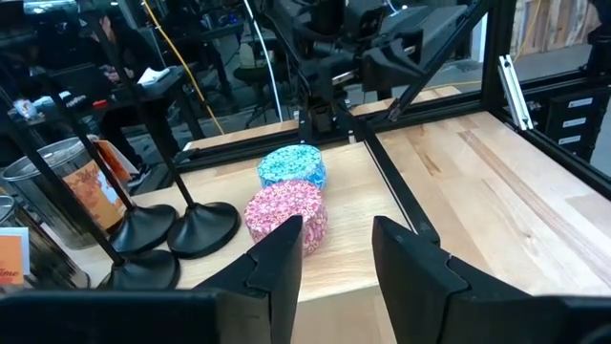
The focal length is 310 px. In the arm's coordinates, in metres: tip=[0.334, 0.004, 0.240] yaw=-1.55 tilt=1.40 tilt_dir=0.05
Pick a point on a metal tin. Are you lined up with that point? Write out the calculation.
Metal tin: at (55, 273)
Spot straight below the gripper: below the picture
Gap right in the picture ≈ -0.222 m
Gap up in the picture ≈ 0.080 m
Picture right, in the arm's axes = (cos(yaw), sin(yaw)) = (cos(-1.55), sin(-1.55)) = (0.021, -1.000)
Picture up, in the arm's axes = (-sin(yaw), cos(yaw)) = (1.000, 0.021)
Move = gap right · picture right + gap up · picture up = -0.222 · (0.021, -1.000) + 0.080 · (1.000, 0.021) = (0.075, 0.224) m
Goal = tip + move = (0.334, 0.004) + (0.075, 0.224) = (0.409, 0.228) m
Distance to move = √(0.075² + 0.224²) = 0.236 m
Lined up (within 0.02 m)? 0.236 ≥ 0.02, so no
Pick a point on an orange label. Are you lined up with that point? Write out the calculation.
Orange label: at (88, 182)
Spot straight below the gripper: below the picture
Gap right in the picture ≈ -0.237 m
Gap up in the picture ≈ 0.168 m
Picture right, in the arm's axes = (cos(yaw), sin(yaw)) = (cos(-1.55), sin(-1.55)) = (0.021, -1.000)
Picture up, in the arm's axes = (-sin(yaw), cos(yaw)) = (1.000, 0.021)
Move = gap right · picture right + gap up · picture up = -0.237 · (0.021, -1.000) + 0.168 · (1.000, 0.021) = (0.163, 0.241) m
Goal = tip + move = (0.334, 0.004) + (0.163, 0.241) = (0.497, 0.245) m
Distance to move = √(0.163² + 0.241²) = 0.291 m
Lined up (within 0.02 m)? 0.291 ≥ 0.02, so no
